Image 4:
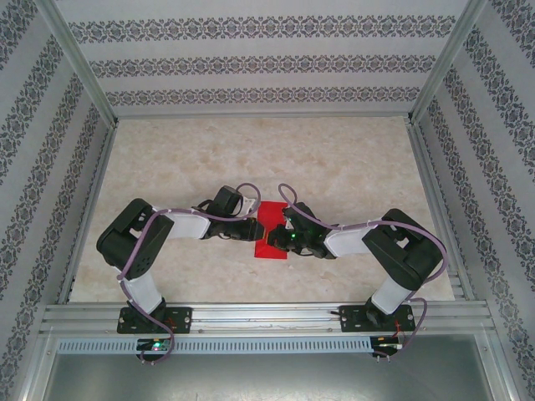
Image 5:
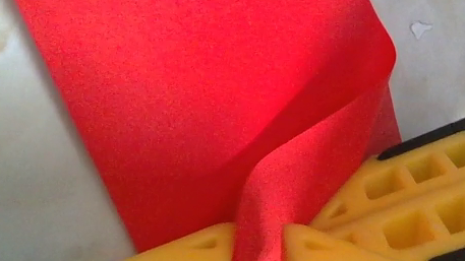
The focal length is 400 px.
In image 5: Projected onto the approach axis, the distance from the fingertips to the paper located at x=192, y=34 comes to 17 millimeters.
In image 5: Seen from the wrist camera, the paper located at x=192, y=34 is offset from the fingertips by 15 millimeters left.
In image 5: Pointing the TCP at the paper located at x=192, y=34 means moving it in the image up.
